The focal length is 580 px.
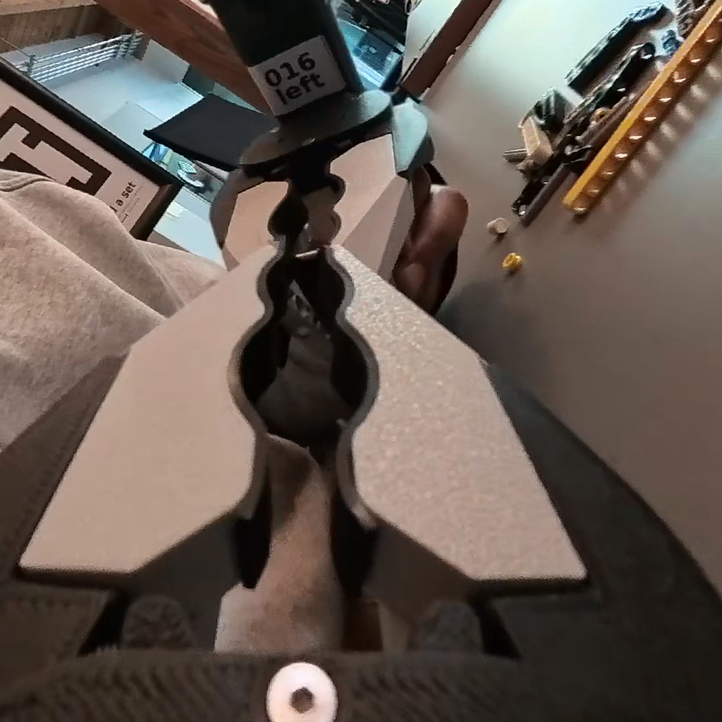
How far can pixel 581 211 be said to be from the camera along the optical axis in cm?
23.1

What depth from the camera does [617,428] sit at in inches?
6.29

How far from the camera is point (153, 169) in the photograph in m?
0.771

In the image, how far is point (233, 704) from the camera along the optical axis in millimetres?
52

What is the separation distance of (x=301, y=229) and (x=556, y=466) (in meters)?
0.161

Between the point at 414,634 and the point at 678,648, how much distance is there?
26 millimetres

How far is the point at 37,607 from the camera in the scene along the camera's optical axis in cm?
6.0

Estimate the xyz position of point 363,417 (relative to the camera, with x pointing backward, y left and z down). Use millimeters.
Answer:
(-89, 0, 8)

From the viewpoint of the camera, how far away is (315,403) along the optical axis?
35.6 centimetres

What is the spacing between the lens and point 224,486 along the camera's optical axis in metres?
0.074

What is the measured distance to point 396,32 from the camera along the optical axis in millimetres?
1712

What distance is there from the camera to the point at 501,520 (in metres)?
0.074

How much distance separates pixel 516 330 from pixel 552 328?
0.069 feet

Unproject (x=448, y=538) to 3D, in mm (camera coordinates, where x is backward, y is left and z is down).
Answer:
(-71, -10, 20)

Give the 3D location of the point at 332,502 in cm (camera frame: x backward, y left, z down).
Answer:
(-32.1, 1.7, 7.4)
